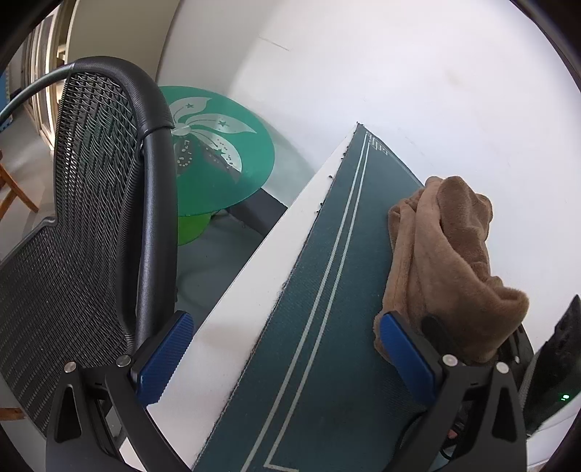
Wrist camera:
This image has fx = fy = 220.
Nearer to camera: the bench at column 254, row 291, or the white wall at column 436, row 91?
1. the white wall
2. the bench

2. the bench

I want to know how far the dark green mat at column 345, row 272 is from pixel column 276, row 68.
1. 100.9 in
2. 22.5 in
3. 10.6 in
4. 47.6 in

2. 22.5 in

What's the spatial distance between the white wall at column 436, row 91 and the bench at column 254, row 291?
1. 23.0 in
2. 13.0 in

1. 23.0 in

